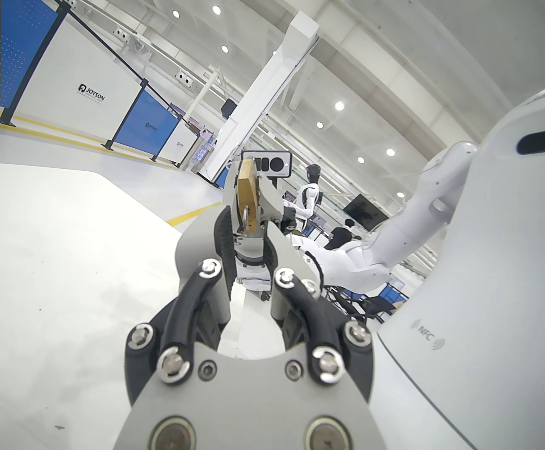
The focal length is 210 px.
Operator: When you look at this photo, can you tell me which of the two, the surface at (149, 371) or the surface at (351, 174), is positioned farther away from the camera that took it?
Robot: the surface at (351, 174)
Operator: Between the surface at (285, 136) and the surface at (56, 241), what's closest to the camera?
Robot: the surface at (56, 241)
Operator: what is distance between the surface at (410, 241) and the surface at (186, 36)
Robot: approximately 875 cm
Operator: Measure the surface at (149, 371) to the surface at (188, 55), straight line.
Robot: approximately 865 cm
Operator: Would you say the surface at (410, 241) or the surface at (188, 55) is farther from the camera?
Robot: the surface at (188, 55)
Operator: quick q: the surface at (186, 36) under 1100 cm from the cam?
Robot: yes
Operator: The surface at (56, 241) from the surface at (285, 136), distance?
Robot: approximately 748 cm
